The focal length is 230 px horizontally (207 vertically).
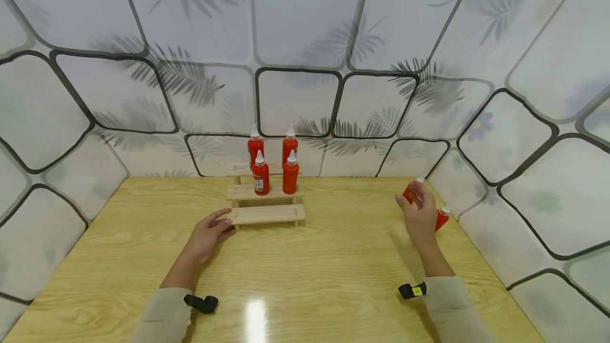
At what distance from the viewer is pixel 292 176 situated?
0.560 m

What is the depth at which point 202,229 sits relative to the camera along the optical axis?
0.506m

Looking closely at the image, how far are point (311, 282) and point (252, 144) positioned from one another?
374 millimetres

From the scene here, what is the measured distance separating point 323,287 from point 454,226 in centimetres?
43.2

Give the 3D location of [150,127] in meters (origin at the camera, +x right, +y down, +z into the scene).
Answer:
(-0.374, -0.118, 0.557)

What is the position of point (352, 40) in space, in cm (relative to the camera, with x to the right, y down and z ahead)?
(9.5, -28.8, 45.2)

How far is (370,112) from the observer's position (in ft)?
1.930

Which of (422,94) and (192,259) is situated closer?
(192,259)

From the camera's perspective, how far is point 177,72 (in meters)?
0.469

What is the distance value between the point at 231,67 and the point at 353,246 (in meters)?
0.539

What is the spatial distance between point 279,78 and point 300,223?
0.402 meters

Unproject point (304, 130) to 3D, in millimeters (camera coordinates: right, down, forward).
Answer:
(1, -120, 616)

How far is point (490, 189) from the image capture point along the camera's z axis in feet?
1.822

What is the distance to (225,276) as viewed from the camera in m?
0.498

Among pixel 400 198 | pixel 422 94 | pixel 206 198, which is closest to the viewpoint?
pixel 400 198

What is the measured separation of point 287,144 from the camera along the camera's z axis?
55.6 centimetres

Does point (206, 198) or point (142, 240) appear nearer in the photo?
point (142, 240)

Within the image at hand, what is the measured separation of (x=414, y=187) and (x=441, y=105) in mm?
265

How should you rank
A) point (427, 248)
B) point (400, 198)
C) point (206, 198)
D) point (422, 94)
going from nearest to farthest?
point (427, 248) → point (400, 198) → point (422, 94) → point (206, 198)

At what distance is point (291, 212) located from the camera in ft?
1.961

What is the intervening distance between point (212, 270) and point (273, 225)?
0.587ft

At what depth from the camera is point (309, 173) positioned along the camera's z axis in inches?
29.30

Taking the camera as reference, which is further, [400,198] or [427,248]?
[400,198]
